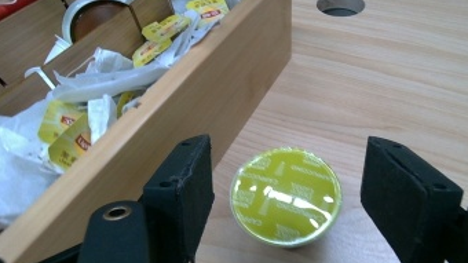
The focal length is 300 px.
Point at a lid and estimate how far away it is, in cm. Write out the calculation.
Position in the image: (285, 192)
Endpoints: (230, 196), (340, 196)
Span in the image = 340 - 230 = 110 px
Real span ~ 5.2 cm
Distance = focal length * real span / span in the image = 300 * 5.2 / 110 = 14.2 cm
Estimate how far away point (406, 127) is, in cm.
20.8
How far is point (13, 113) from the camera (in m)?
0.148
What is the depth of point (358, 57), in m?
0.259
